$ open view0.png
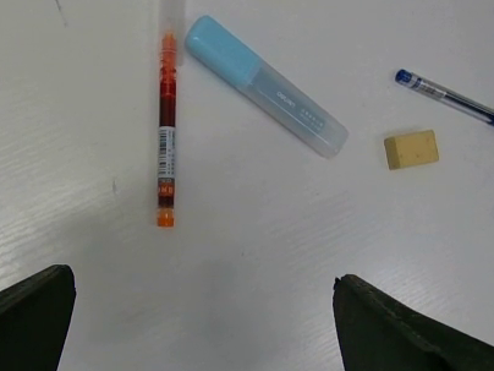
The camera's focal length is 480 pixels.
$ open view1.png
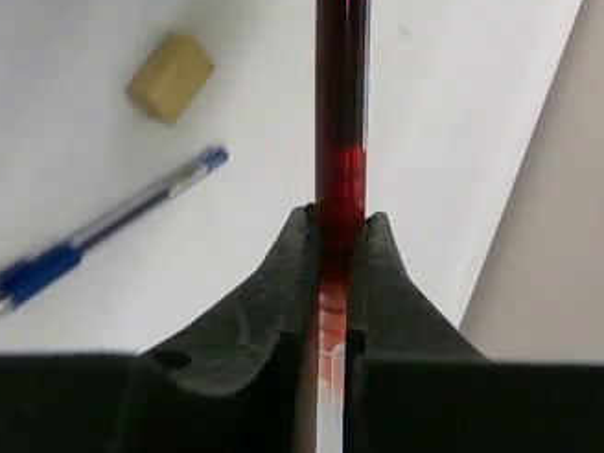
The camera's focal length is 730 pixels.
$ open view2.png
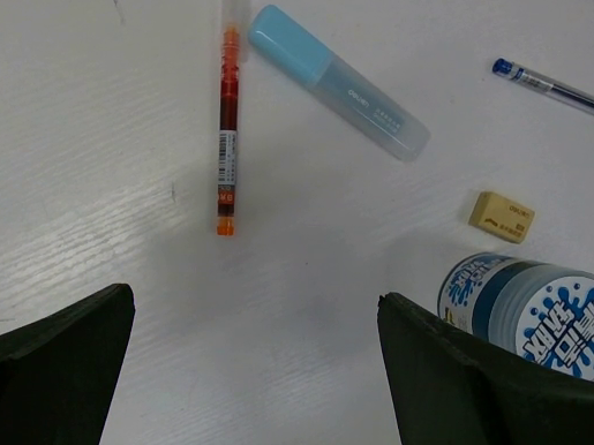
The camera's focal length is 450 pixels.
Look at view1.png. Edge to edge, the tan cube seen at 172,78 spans 1.0 inches.
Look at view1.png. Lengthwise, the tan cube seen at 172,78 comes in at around 1.4 inches.
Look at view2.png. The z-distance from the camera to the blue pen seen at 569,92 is 10.9 inches.
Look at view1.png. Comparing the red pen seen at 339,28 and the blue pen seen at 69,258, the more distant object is the blue pen.
